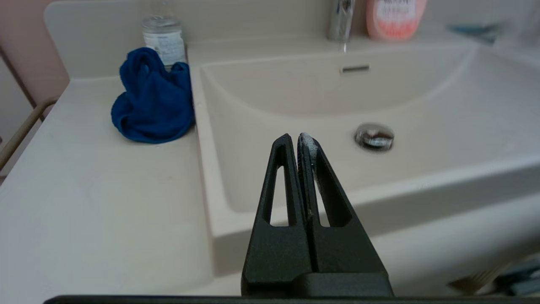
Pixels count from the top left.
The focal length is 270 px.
Prompt: Assuming grippers parked at each side edge of the image and the closer one picks things up, will the left gripper pick up the chrome drain plug?
Response: no

Prompt: Which vertical edge of the frame is not the closest one to the blue towel at <152, 108>, left or right?
Response: right

